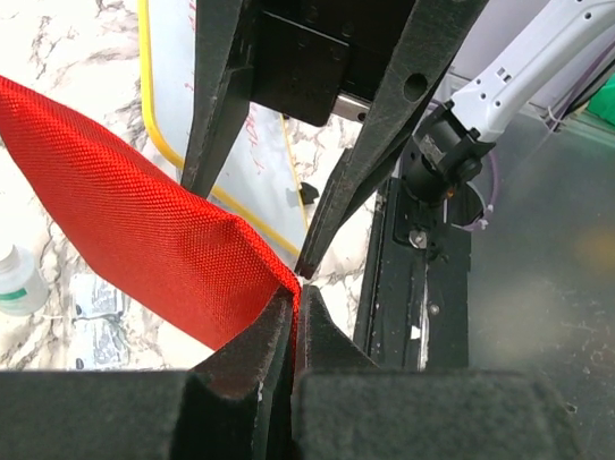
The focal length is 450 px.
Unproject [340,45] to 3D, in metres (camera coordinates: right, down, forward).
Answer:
(0.013, -0.072, 0.175)

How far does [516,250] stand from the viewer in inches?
24.92

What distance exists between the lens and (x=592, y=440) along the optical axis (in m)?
0.511

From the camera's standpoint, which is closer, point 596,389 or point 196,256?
point 196,256

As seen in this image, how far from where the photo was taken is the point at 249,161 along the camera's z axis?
436 millimetres

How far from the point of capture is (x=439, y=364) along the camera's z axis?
51.4cm

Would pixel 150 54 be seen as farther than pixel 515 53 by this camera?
No

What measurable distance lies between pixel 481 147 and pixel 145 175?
456mm

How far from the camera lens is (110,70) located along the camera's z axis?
0.620 meters

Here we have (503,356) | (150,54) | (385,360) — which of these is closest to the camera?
(150,54)

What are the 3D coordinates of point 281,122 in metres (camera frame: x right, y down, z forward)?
(-0.034, -0.145, 0.608)

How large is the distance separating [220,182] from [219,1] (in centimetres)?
21.0

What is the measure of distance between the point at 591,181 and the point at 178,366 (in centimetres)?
73.3

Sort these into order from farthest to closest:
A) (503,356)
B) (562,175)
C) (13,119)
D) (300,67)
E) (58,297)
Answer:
(562,175) > (503,356) > (58,297) > (300,67) > (13,119)

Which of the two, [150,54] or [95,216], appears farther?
[150,54]

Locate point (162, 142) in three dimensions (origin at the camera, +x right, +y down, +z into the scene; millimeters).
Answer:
(-94, -57, 291)

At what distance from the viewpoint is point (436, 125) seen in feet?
1.734

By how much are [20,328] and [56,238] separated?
10.0 centimetres

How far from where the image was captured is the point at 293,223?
0.497m

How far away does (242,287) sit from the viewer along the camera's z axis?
0.152 meters

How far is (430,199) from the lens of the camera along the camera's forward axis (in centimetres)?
61.0

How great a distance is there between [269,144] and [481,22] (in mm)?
479

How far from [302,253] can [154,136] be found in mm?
165
